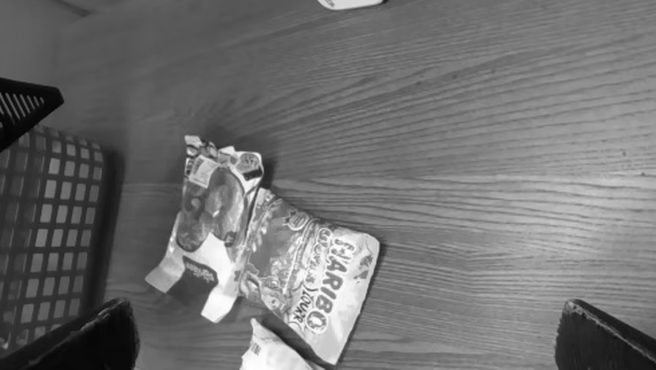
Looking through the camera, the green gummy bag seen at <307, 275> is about 19.5 inches away.
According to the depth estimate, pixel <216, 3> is 27.4 inches from the camera.
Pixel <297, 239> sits 19.7 inches from the camera.
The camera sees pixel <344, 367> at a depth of 18.8 inches.
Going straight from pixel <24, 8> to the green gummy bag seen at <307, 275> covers 37.7 inches.
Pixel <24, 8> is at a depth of 38.4 inches.
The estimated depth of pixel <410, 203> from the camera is 18.0 inches.
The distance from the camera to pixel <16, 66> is 38.6 inches.
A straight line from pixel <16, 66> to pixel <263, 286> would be 34.0 inches long.
